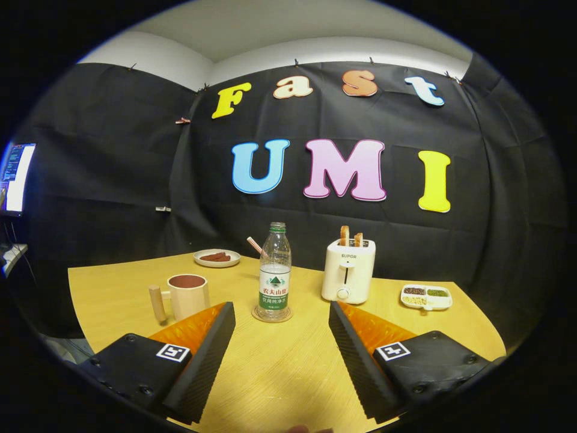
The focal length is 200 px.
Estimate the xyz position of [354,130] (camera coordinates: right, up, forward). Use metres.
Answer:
(0.296, 0.439, 0.767)

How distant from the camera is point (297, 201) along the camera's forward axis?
0.85 metres

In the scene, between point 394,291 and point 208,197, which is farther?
point 208,197

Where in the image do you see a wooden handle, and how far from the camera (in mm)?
[158, 305], 253 mm

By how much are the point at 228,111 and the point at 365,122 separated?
0.85m

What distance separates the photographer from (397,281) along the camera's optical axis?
55.3 cm

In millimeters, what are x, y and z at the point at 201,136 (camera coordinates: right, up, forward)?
(-581, 630, 1140)

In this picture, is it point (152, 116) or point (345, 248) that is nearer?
point (345, 248)

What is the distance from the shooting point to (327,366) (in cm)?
19.4

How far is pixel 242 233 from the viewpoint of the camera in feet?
3.15

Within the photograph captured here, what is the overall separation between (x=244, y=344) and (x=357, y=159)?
0.81m

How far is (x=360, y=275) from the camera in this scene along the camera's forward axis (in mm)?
413

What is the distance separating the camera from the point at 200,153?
1127 millimetres

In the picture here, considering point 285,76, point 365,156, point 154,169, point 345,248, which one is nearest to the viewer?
point 345,248

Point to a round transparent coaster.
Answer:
(272, 315)

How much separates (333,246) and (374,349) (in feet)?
1.37

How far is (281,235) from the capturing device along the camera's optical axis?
380 mm

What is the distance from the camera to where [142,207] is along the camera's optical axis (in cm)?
98.7

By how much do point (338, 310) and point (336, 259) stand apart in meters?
0.33

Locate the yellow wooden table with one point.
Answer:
(279, 373)
